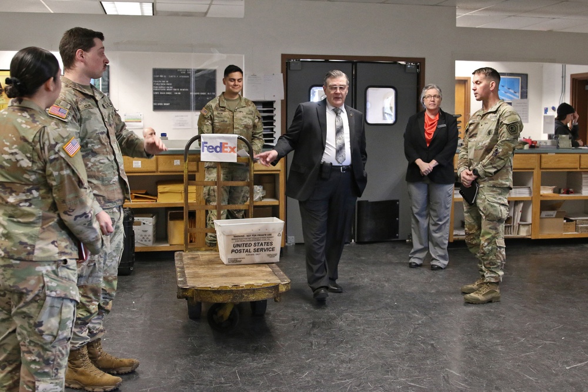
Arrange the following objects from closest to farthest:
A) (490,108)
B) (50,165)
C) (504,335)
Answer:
(50,165) → (504,335) → (490,108)

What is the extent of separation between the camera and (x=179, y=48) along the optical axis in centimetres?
631

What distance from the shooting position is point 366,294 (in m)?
4.59

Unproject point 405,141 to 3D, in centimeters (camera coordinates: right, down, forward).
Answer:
(107, -53, 575)

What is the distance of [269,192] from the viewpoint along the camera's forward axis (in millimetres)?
6371

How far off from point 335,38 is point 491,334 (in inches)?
158

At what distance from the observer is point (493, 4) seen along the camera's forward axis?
7.04 m

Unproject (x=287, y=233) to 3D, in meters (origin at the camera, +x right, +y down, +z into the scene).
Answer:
(-0.08, 0.42, 6.71)

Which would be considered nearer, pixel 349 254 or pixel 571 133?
pixel 349 254

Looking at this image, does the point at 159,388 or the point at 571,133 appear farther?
the point at 571,133

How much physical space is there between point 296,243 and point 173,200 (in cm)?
155

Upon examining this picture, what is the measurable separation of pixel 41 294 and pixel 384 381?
1709 millimetres

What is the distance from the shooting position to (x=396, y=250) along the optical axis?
641 centimetres

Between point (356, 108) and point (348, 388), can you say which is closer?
point (348, 388)

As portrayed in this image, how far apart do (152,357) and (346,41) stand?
177 inches

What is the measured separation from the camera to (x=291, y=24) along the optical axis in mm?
6496

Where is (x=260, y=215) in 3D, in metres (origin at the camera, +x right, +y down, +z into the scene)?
(-0.36, 0.21, 6.35)

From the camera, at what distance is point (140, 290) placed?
185 inches

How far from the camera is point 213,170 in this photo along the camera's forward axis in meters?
5.47

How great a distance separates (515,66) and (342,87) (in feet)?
19.1

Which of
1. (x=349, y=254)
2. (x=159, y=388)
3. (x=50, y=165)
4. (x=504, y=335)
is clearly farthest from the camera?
(x=349, y=254)

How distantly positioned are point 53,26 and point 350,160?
3644 millimetres

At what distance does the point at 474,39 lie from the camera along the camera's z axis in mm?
7012
